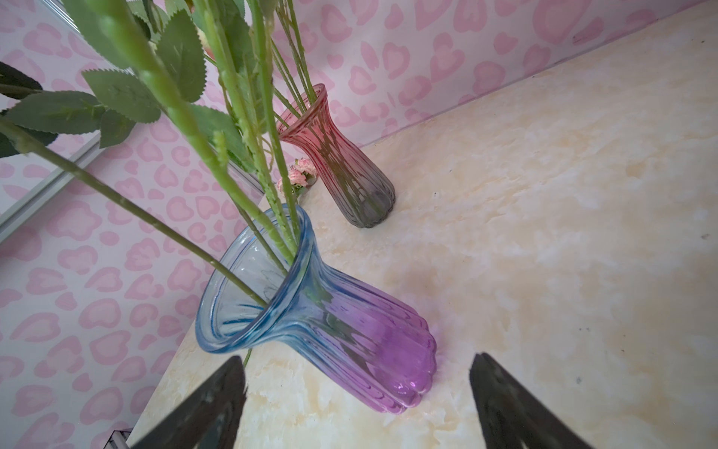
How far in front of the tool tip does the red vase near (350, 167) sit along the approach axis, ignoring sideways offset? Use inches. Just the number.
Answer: 12.9
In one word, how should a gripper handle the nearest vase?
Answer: Gently
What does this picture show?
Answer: Two tinted, ribbed vases holding green stems stand on a cream marbled surface beside a pink heart-patterned wall, with dark gripper fingers at the bottom edge.
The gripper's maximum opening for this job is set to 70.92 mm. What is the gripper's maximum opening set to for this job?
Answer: The gripper's maximum opening is set to 70.92 mm.
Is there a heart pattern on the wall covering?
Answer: Yes, the wall covering is patterned with hearts.
